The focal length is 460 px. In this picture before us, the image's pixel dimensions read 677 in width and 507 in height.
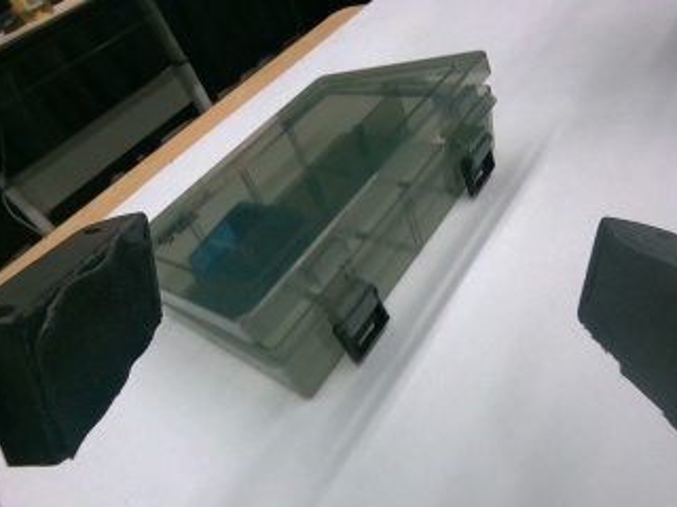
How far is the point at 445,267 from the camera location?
0.23 meters

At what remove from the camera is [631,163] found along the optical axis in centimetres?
24.1

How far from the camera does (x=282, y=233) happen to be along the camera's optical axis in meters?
0.25

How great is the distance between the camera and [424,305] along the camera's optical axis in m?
0.22

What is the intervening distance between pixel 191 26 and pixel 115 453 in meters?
2.39

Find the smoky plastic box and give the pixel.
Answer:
(322, 212)

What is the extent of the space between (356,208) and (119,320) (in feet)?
0.41

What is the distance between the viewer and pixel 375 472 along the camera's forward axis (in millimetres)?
169

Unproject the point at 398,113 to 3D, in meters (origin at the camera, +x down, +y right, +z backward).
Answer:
(-0.093, 0.040, -0.302)

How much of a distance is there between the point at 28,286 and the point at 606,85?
1.115 ft

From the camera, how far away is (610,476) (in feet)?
0.48

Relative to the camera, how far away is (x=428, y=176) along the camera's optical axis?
228mm

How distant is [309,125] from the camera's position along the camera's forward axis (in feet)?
1.09

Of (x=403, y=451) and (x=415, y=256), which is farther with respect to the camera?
(x=415, y=256)

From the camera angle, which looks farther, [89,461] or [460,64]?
[460,64]

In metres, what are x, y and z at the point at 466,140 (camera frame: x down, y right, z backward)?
(-0.060, 0.068, -0.243)

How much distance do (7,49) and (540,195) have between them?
3.657ft

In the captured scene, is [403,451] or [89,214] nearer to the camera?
[403,451]
